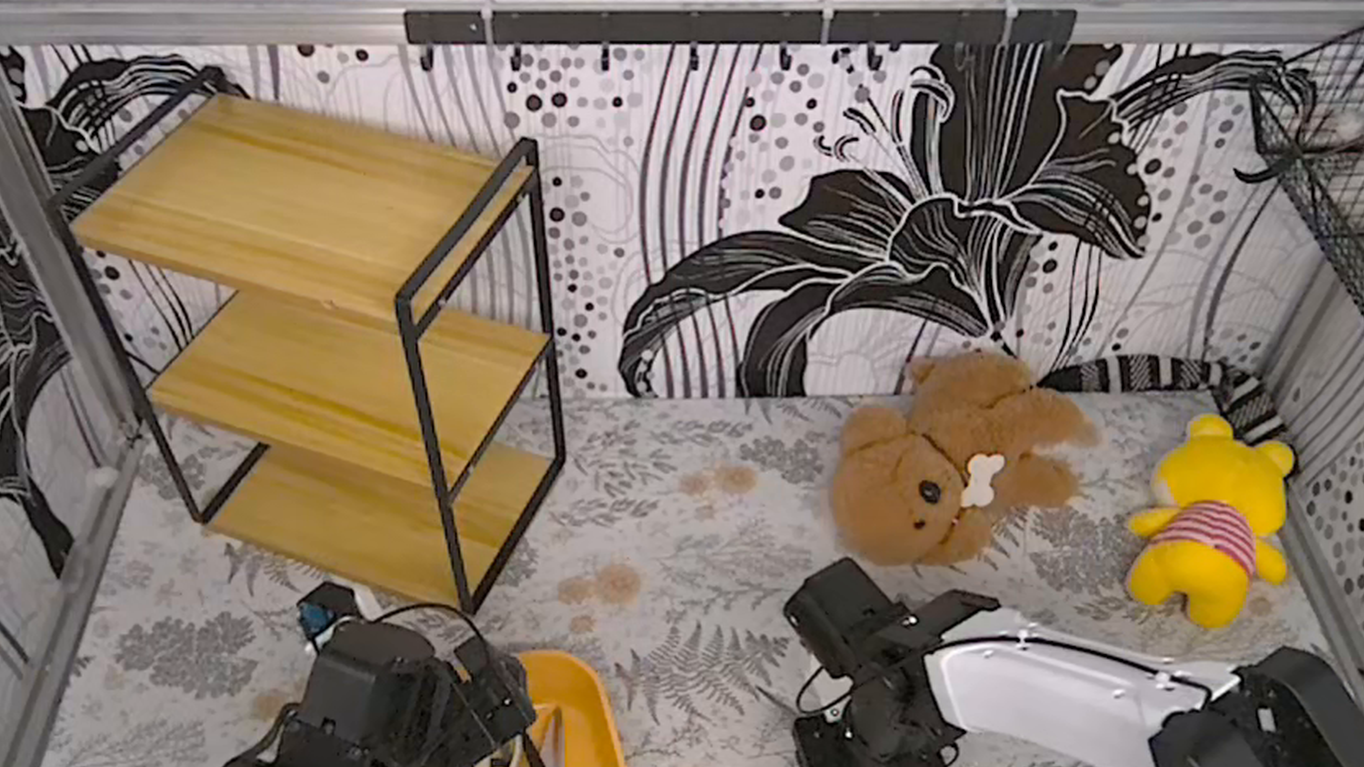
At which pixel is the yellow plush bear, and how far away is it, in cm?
(1225, 499), 106.3 cm
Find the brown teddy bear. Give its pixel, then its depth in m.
(922, 482), 1.035 m
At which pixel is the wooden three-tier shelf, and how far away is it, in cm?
(320, 313), 81.7 cm
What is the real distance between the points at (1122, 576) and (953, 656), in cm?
48.1
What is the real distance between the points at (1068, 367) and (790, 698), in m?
0.502
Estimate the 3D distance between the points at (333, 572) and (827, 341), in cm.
54.3
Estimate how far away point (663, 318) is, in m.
1.202
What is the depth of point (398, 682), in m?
0.626
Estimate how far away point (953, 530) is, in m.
1.078
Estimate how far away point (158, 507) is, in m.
1.154
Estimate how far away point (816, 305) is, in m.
1.194
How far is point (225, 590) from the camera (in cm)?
109.4
